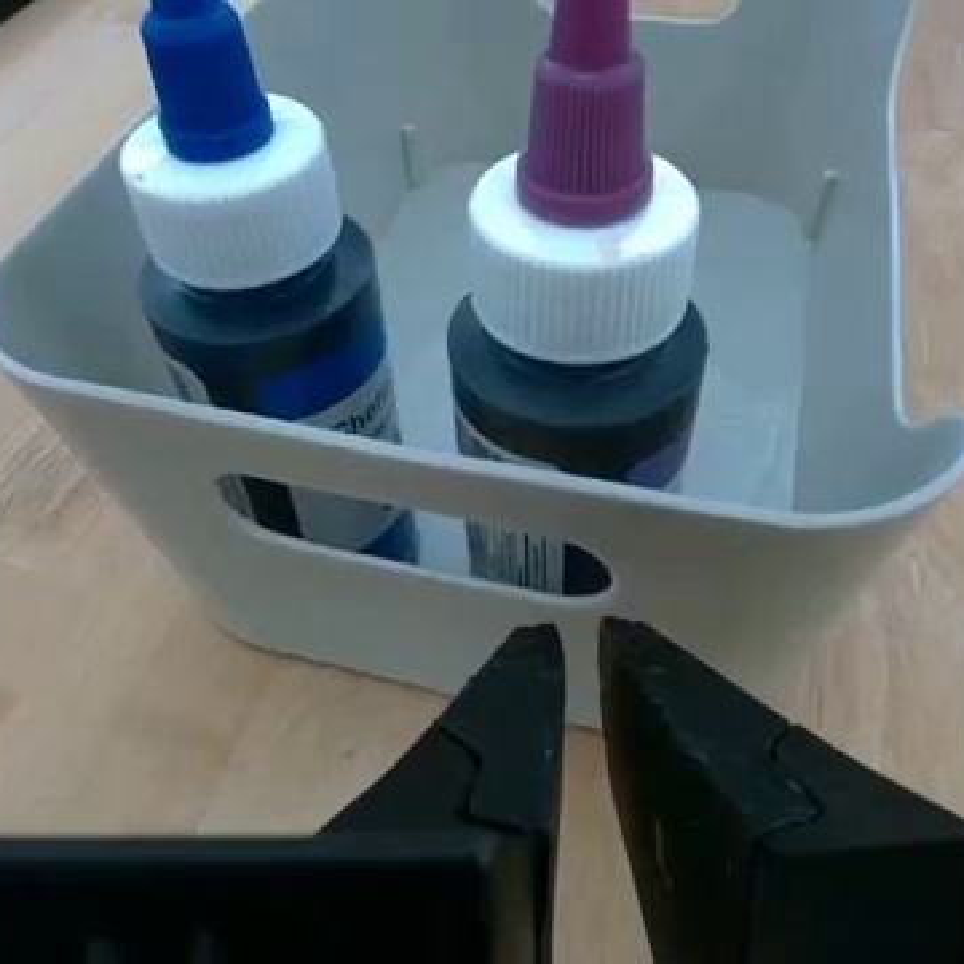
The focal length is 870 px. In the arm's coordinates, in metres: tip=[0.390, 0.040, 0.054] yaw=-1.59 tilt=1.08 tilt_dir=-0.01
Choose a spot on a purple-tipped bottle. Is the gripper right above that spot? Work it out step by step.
Purple-tipped bottle: pixel (582, 295)
Going straight down, the gripper lands at: (551, 823)
Offset right in the image ≈ 0.001 m
Offset up in the image ≈ 0.025 m
Image right, in the arm's axes = (cos(yaw), sin(yaw)) = (cos(-1.59), sin(-1.59)) = (-0.019, -1.000)
Image up, in the arm's axes = (-sin(yaw), cos(yaw)) = (1.000, -0.019)
Move = offset right * image right + offset up * image up = 0.001 * (-0.019, -1.000) + 0.025 * (1.000, -0.019) = (0.025, -0.001) m
Goal = tip + move = (0.390, 0.040) + (0.025, -0.001) = (0.415, 0.039) m
Length of the move = sqrt(0.025^2 + (-0.001)^2) = 0.025 m
Lined up (within 0.02 m)? 0.025 >= 0.02, so no
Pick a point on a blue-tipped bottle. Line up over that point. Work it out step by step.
Blue-tipped bottle: pixel (250, 269)
Going straight down, the gripper lands at: (551, 823)
Offset right in the image ≈ -0.042 m
Offset up in the image ≈ 0.039 m
Image right, in the arm's axes = (cos(yaw), sin(yaw)) = (cos(-1.59), sin(-1.59)) = (-0.019, -1.000)
Image up, in the arm's axes = (-sin(yaw), cos(yaw)) = (1.000, -0.019)
Move = offset right * image right + offset up * image up = -0.042 * (-0.019, -1.000) + 0.039 * (1.000, -0.019) = (0.040, 0.041) m
Goal = tip + move = (0.390, 0.040) + (0.040, 0.041) = (0.430, 0.081) m
Length of the move = sqrt(0.040^2 + 0.041^2) = 0.057 m
Already lined up (within 0.02 m)? 0.057 >= 0.02, so no
